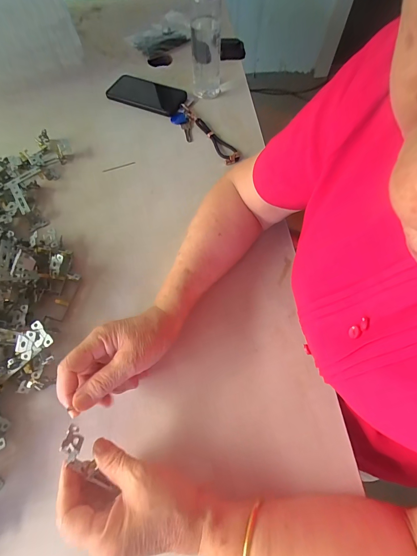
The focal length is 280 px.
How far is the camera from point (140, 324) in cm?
31.5

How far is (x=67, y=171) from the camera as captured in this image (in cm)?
52.0

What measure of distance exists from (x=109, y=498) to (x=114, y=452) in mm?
52

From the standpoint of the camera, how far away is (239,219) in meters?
0.387

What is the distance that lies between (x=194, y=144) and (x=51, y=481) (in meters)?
0.565

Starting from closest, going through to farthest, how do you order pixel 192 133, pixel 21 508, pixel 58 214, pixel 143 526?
pixel 143 526 → pixel 21 508 → pixel 58 214 → pixel 192 133

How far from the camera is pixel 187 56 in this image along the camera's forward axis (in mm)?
682

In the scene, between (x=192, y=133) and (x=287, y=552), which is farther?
(x=192, y=133)

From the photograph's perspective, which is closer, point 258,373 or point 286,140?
point 286,140

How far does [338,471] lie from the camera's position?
321 mm

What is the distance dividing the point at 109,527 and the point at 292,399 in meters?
0.230

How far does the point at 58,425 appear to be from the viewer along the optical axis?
13.47 inches

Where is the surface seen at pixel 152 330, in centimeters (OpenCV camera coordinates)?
(-6.2, 5.8, 31.5)

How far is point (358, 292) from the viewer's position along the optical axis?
0.843 feet

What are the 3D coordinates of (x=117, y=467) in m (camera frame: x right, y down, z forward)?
(-0.085, 0.178, 0.266)

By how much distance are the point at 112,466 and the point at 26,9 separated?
0.762 metres

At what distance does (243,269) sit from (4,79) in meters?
0.641

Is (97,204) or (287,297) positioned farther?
(97,204)

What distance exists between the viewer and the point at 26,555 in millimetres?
293

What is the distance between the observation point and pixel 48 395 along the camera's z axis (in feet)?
1.157

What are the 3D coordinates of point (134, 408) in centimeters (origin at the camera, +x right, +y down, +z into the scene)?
(-9.1, 16.1, 34.8)

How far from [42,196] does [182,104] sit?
332 millimetres

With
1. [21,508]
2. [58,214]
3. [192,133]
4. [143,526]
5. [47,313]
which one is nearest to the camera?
[143,526]
